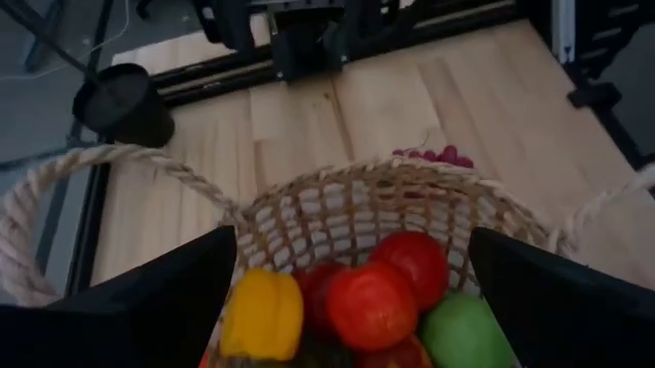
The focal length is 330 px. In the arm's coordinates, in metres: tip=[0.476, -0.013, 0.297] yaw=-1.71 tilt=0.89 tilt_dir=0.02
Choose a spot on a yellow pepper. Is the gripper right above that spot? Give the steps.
Yellow pepper: pixel (262, 320)
Spot straight below the gripper: (385, 318)
Error right in the picture ~ -0.099 m
Error up in the picture ~ 0.001 m
Picture right, in the arm's axes = (cos(yaw), sin(yaw)) = (cos(-1.71), sin(-1.71)) = (-0.139, -0.990)
Picture up, in the arm's axes = (-sin(yaw), cos(yaw)) = (0.990, -0.139)
Move = error right * picture right + error up * picture up = -0.099 * (-0.139, -0.990) + 0.001 * (0.990, -0.139) = (0.015, 0.098) m
Goal = tip + move = (0.476, -0.013) + (0.015, 0.098) = (0.491, 0.085) m
Distance to move = sqrt(0.015**2 + 0.098**2) = 0.099 m
Lined up (within 0.02 m)? 0.099 >= 0.02, so no
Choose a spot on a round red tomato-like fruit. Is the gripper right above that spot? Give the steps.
Round red tomato-like fruit: pixel (312, 279)
Spot straight below the gripper: (385, 318)
Error right in the picture ~ -0.071 m
Error up in the picture ~ 0.046 m
Picture right, in the arm's axes = (cos(yaw), sin(yaw)) = (cos(-1.71), sin(-1.71)) = (-0.139, -0.990)
Picture up, in the arm's axes = (-sin(yaw), cos(yaw)) = (0.990, -0.139)
Move = error right * picture right + error up * picture up = -0.071 * (-0.139, -0.990) + 0.046 * (0.990, -0.139) = (0.055, 0.064) m
Goal = tip + move = (0.476, -0.013) + (0.055, 0.064) = (0.531, 0.051) m
Distance to move = sqrt(0.055**2 + 0.064**2) = 0.084 m
Lined up (within 0.02 m)? 0.084 >= 0.02, so no
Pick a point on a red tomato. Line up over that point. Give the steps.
Red tomato: pixel (372, 303)
Spot straight below the gripper: (385, 318)
Error right in the picture ~ -0.010 m
Error up in the picture ~ 0.011 m
Picture right, in the arm's axes = (cos(yaw), sin(yaw)) = (cos(-1.71), sin(-1.71)) = (-0.139, -0.990)
Picture up, in the arm's axes = (-sin(yaw), cos(yaw)) = (0.990, -0.139)
Move = error right * picture right + error up * picture up = -0.010 * (-0.139, -0.990) + 0.011 * (0.990, -0.139) = (0.012, 0.008) m
Goal = tip + move = (0.476, -0.013) + (0.012, 0.008) = (0.488, -0.005) m
Distance to move = sqrt(0.012**2 + 0.008**2) = 0.014 m
Already lined up (within 0.02 m)? 0.014 < 0.02, so yes
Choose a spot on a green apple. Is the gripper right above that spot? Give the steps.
Green apple: pixel (463, 337)
Spot straight below the gripper: (385, 318)
Error right in the picture ~ 0.061 m
Error up in the picture ~ -0.011 m
Picture right, in the arm's axes = (cos(yaw), sin(yaw)) = (cos(-1.71), sin(-1.71)) = (-0.139, -0.990)
Picture up, in the arm's axes = (-sin(yaw), cos(yaw)) = (0.990, -0.139)
Move = error right * picture right + error up * picture up = 0.061 * (-0.139, -0.990) + (-0.011) * (0.990, -0.139) = (-0.019, -0.059) m
Goal = tip + move = (0.476, -0.013) + (-0.019, -0.059) = (0.457, -0.072) m
Distance to move = sqrt((-0.019)**2 + (-0.059)**2) = 0.062 m
Lined up (within 0.02 m)? 0.062 >= 0.02, so no
